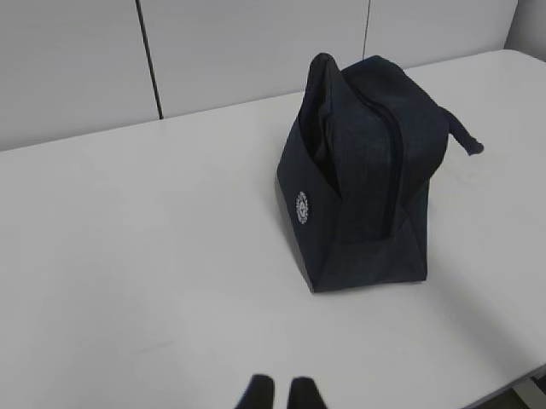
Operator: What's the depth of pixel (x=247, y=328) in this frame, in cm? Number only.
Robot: 37.7
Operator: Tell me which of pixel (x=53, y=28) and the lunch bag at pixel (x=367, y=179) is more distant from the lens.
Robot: pixel (x=53, y=28)
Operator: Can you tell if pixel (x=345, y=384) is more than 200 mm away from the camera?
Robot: yes
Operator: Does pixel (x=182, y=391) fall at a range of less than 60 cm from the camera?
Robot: yes
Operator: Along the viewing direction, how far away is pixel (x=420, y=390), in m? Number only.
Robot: 0.332
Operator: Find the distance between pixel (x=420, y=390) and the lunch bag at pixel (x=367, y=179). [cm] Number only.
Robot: 17.1
